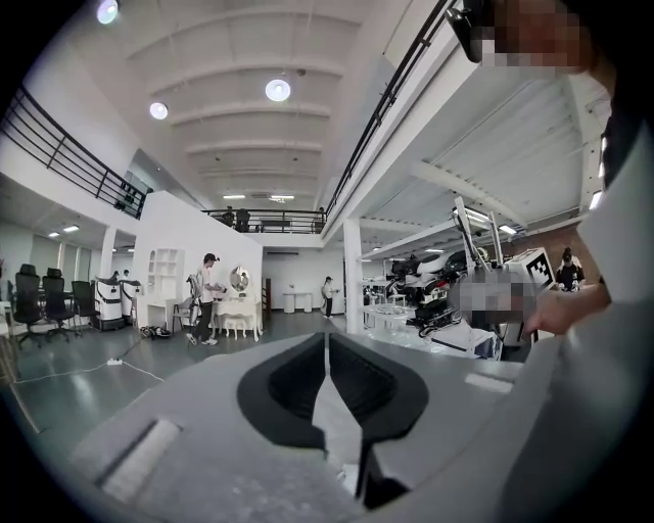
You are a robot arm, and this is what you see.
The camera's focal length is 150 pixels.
[INFO] distance camera to the spot at pixel (364, 155): 192 centimeters
[INFO] depth at the spot at pixel (436, 191): 233 centimeters
[INFO] camera range to the spot at pixel (300, 271): 546 centimeters
[INFO] range to the spot at pixel (377, 223): 374 centimeters
[INFO] depth to the spot at pixel (447, 200): 257 centimeters
[INFO] camera-to-spot at pixel (462, 222) distance: 87 centimeters
